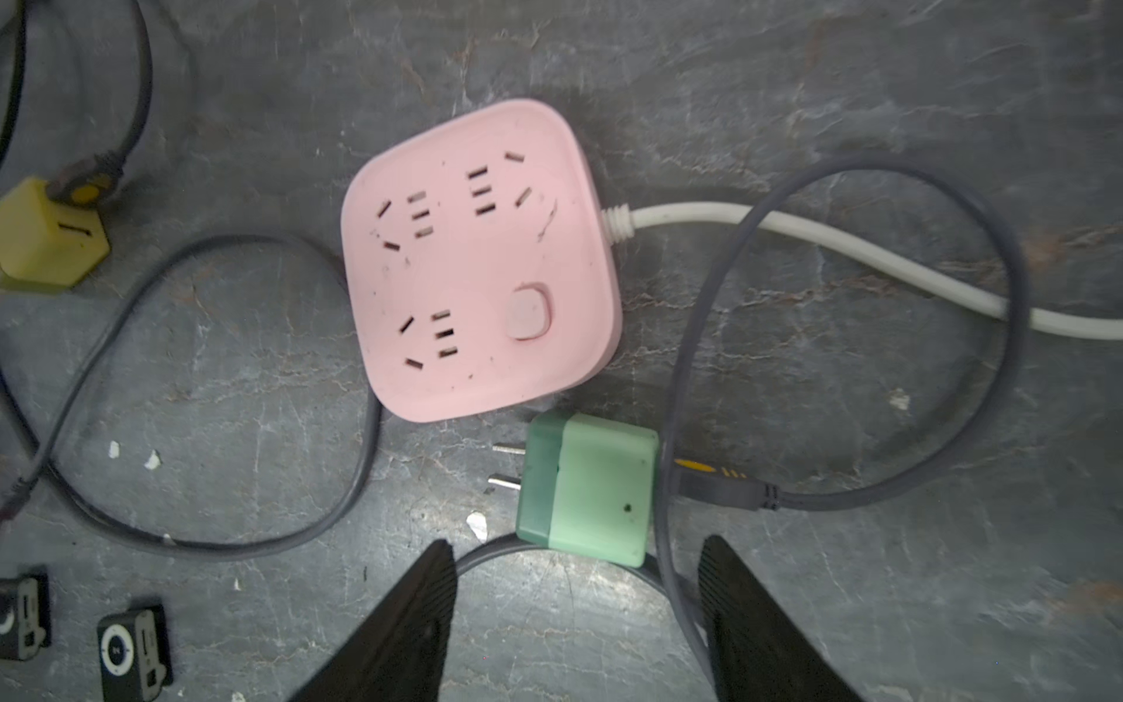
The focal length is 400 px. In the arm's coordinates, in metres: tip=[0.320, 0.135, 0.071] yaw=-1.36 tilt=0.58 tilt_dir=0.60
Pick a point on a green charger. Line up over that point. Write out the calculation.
Green charger: at (586, 494)
Going straight down, the gripper lands at: (597, 516)
Error right in the image ≈ -0.004 m
Error up in the image ≈ 0.007 m
Image right, in the arm's axes = (cos(yaw), sin(yaw)) = (cos(-1.36), sin(-1.36)) = (0.209, -0.978)
Image up, in the arm's axes = (-sin(yaw), cos(yaw)) = (0.978, 0.209)
Move = error right · image right + error up · image up = -0.004 · (0.209, -0.978) + 0.007 · (0.978, 0.209) = (0.006, 0.005) m
Goal = tip + move = (0.320, 0.135) + (0.006, 0.005) = (0.326, 0.140) m
Length of the move = √(0.006² + 0.005²) = 0.008 m
Lined up to begin with (within 0.02 m)? 0.008 < 0.02, so yes
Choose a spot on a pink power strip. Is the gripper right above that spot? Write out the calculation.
Pink power strip: at (480, 260)
Going straight down, the gripper lands at: (597, 516)
Error right in the image ≈ -0.039 m
Error up in the image ≈ 0.079 m
Image right, in the arm's axes = (cos(yaw), sin(yaw)) = (cos(-1.36), sin(-1.36)) = (0.209, -0.978)
Image up, in the arm's axes = (-sin(yaw), cos(yaw)) = (0.978, 0.209)
Move = error right · image right + error up · image up = -0.039 · (0.209, -0.978) + 0.079 · (0.978, 0.209) = (0.069, 0.055) m
Goal = tip + move = (0.320, 0.135) + (0.069, 0.055) = (0.389, 0.190) m
Length of the move = √(0.069² + 0.055²) = 0.088 m
Lined up (within 0.02 m)? 0.088 ≥ 0.02, so no
